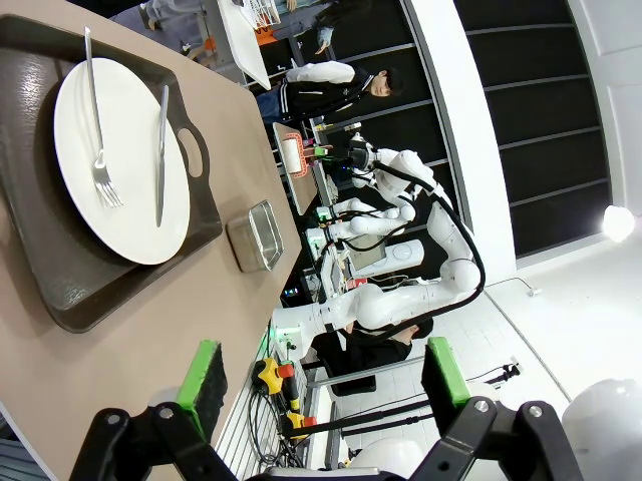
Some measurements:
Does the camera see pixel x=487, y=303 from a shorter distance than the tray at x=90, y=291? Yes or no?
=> no
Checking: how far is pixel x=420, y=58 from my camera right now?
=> Close to 415.2cm.
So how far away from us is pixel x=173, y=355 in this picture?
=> 39.7cm from the camera.
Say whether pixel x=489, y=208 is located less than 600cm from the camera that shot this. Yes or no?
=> yes
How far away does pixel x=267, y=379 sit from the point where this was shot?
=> Estimated at 92.6cm.
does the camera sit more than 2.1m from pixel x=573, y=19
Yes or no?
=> yes
